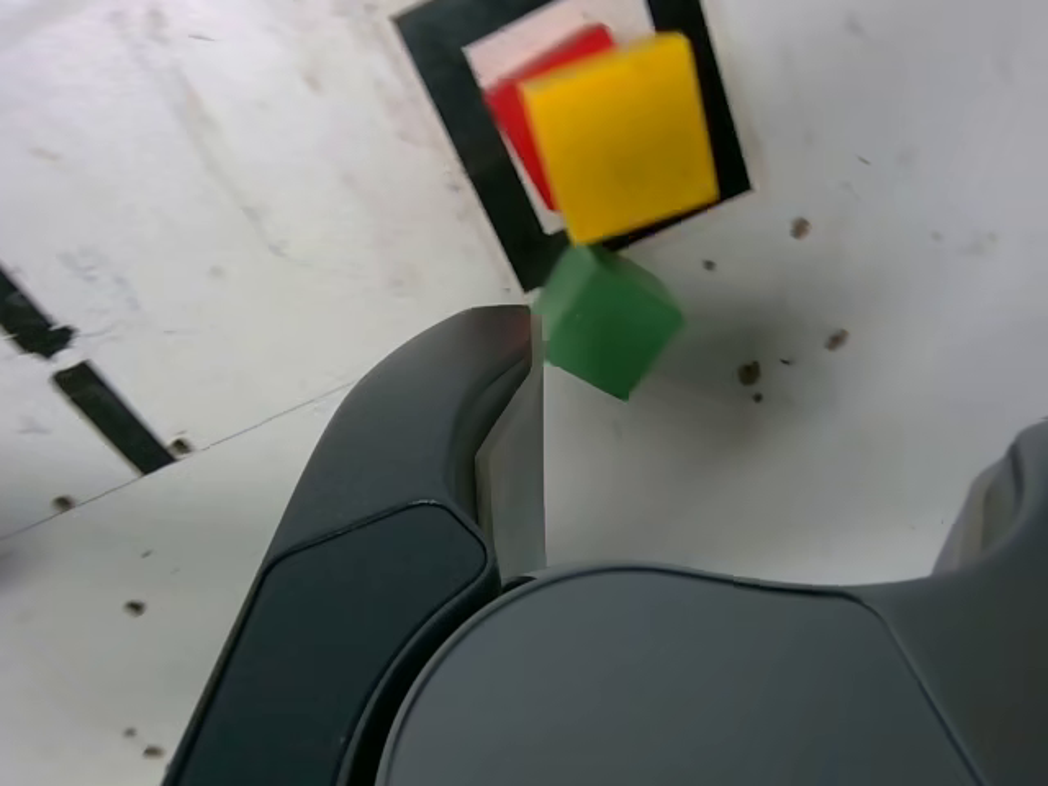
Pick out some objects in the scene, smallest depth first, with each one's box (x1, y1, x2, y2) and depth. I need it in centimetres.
yellow cube: [522, 33, 719, 244]; 15.7 cm
red cube: [485, 25, 614, 210]; 19.0 cm
green cube: [535, 247, 684, 400]; 22.3 cm

